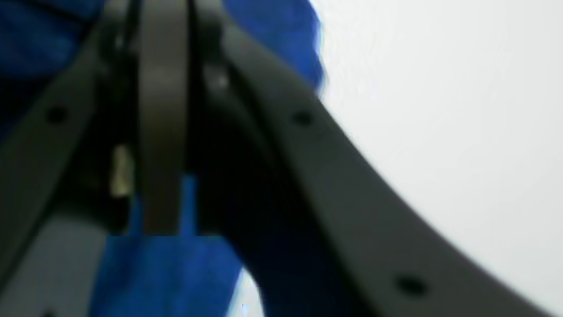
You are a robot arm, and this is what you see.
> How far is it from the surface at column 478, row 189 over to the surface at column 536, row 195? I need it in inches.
1.1 in
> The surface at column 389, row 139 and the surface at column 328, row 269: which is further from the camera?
The surface at column 389, row 139
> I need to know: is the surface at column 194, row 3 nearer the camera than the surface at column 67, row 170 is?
No
